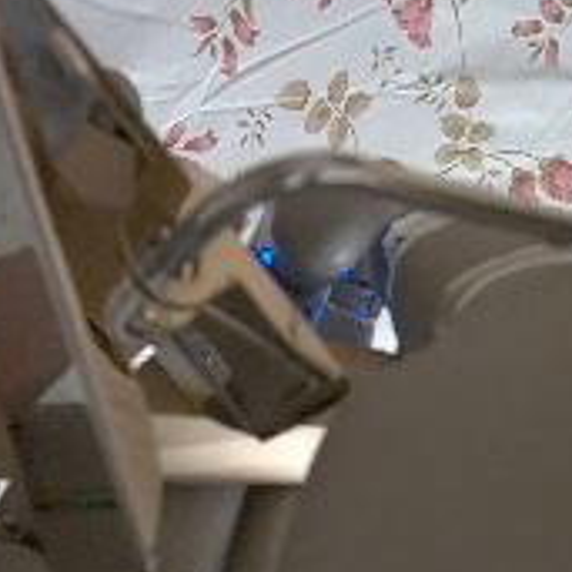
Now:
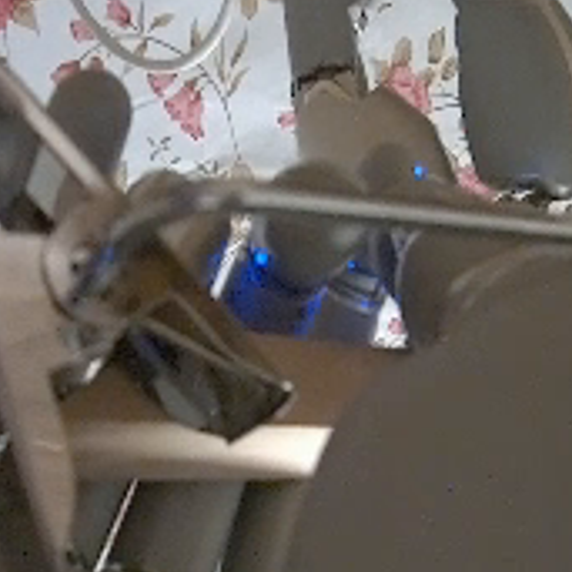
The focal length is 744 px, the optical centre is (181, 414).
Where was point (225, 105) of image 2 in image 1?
[457, 13]
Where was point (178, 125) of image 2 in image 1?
[405, 34]
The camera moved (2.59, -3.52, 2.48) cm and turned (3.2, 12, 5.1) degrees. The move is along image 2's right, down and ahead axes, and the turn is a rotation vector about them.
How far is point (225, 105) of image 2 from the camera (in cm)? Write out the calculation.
In image 1: (457, 13)
Lens distortion: small, but non-square pixels can throw off triangulation
Depth by eye ≈ 55.3 cm
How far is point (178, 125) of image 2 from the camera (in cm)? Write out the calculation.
In image 1: (405, 34)
Lens distortion: small, but non-square pixels can throw off triangulation
Depth by eye ≈ 54.8 cm
